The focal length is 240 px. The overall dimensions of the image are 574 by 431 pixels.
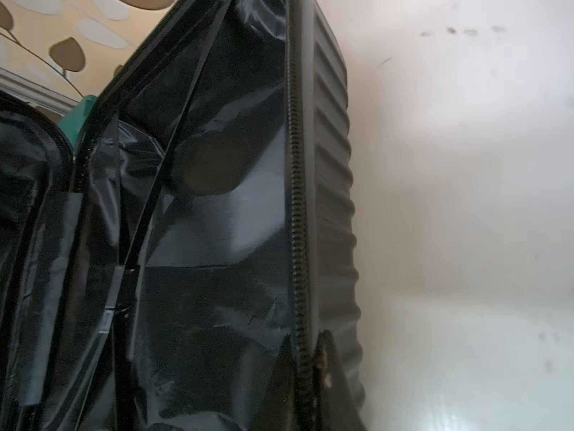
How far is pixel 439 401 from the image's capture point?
14.6 centimetres

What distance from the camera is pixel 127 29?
0.47 meters

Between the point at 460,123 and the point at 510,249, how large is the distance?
0.282 feet

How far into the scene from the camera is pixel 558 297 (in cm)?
12.5

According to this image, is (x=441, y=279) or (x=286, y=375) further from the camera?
(x=441, y=279)

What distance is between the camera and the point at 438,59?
18.3 cm

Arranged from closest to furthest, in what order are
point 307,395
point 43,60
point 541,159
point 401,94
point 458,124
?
point 307,395 < point 541,159 < point 458,124 < point 401,94 < point 43,60

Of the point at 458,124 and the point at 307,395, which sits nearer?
the point at 307,395

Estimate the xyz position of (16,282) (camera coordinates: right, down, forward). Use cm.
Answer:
(-28.1, 6.5, 26.7)

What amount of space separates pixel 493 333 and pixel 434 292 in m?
0.04

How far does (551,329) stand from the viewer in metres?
0.12

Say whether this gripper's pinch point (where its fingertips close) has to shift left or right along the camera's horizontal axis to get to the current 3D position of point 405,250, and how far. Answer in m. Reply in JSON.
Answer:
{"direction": "right", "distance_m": 0.081}

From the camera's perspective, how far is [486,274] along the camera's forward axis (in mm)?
144

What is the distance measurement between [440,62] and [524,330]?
0.18 m

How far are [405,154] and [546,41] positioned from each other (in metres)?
0.10

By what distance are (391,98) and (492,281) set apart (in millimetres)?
146

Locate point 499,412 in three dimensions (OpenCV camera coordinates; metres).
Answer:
(0.120, 0.104, 0.131)

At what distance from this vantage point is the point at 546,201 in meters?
0.13

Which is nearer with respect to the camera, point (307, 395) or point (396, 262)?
point (307, 395)

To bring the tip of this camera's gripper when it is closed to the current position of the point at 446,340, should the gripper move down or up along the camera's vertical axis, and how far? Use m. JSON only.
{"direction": "down", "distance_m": 0.024}

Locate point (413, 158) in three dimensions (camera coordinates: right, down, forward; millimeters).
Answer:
(97, -41, 180)

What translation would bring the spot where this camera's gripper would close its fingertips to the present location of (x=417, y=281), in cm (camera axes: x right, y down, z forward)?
(8.5, -0.7, 6.9)

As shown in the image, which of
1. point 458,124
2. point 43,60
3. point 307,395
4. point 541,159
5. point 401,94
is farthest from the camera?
point 43,60

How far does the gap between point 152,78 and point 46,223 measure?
20.4 centimetres

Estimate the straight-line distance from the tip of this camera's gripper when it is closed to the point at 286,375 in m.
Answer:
0.02

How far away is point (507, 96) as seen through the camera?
0.505ft

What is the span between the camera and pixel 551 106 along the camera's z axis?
140 mm
